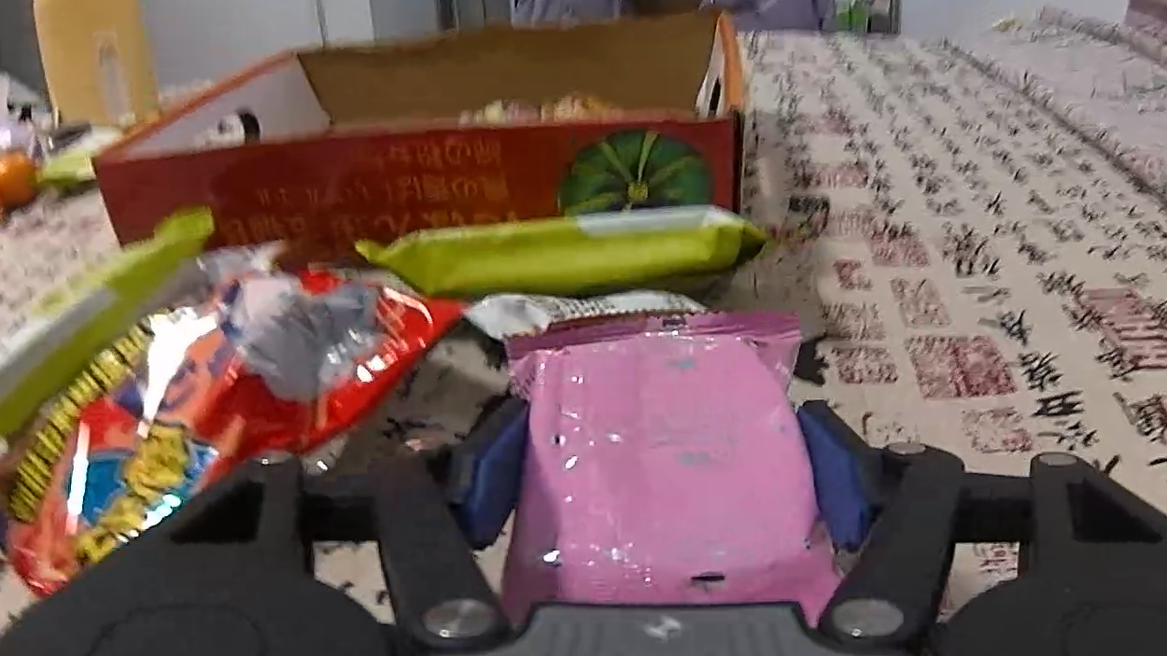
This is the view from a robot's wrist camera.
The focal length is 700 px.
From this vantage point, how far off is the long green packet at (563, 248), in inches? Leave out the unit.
8.2

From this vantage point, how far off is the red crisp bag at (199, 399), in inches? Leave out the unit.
6.0

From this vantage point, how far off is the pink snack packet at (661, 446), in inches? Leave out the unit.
4.8

